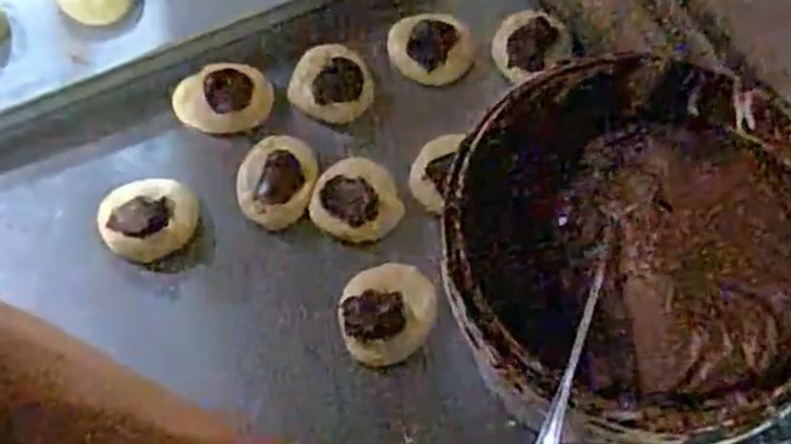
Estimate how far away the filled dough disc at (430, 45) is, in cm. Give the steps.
Endpoints: (386, 50), (473, 50)
True size ≈ 7.3 cm
Size in the image = 473 - 386 = 87 px
Focal length ≈ 840 px
Distance = focal length · true size / size in the image = 840 · 7.3 / 87 = 70.5 cm
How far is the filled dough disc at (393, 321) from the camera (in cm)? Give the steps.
Endpoints: (387, 262), (387, 366)
True size ≈ 7.4 cm
Size in the image = 366 - 262 = 104 px
Distance = focal length · true size / size in the image = 840 · 7.4 / 104 = 59.8 cm
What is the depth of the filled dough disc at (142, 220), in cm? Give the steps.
Endpoints: (96, 220), (198, 220)
True size ≈ 7.8 cm
Size in the image = 198 - 96 = 102 px
Distance = focal length · true size / size in the image = 840 · 7.8 / 102 = 64.2 cm
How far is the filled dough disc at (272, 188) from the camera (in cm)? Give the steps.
Endpoints: (277, 134), (277, 230)
True size ≈ 7.5 cm
Size in the image = 230 - 134 = 96 px
Distance = focal length · true size / size in the image = 840 · 7.5 / 96 = 65.6 cm
